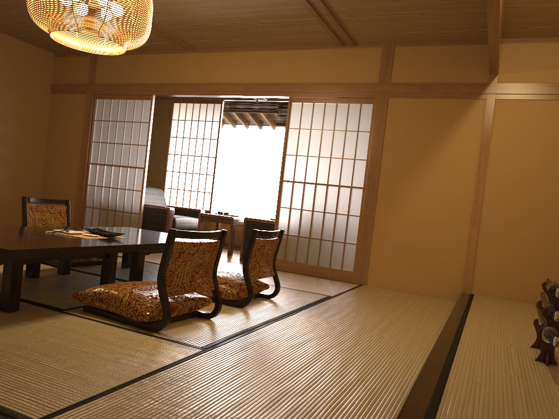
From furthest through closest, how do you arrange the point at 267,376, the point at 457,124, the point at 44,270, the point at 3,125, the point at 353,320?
the point at 3,125 > the point at 457,124 > the point at 44,270 > the point at 353,320 > the point at 267,376

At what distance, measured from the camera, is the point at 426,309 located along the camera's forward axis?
405 centimetres

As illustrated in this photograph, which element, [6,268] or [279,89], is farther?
[279,89]

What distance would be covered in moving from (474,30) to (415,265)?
7.40ft

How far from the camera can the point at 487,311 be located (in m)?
3.72

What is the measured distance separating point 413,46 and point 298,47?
4.10 ft

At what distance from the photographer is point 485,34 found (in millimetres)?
4449

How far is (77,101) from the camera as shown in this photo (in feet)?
21.9

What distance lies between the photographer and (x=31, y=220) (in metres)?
4.38

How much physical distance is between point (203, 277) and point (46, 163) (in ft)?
16.9

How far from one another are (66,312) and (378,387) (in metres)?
1.74

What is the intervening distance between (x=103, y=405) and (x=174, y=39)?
189 inches

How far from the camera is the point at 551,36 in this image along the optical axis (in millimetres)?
4332

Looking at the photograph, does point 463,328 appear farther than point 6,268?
Yes

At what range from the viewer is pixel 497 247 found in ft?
14.8

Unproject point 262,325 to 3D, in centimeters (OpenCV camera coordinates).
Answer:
(-10, 64, 289)

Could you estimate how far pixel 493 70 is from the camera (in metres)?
4.42

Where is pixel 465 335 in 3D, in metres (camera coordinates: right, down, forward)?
(1.09, 0.68, 2.83)

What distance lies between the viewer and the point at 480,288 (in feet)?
14.9

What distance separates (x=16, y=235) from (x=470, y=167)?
3.85 m

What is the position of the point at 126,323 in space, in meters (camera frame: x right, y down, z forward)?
(-0.82, 0.56, 2.60)

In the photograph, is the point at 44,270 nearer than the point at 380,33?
Yes

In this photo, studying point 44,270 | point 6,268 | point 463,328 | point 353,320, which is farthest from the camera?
point 44,270
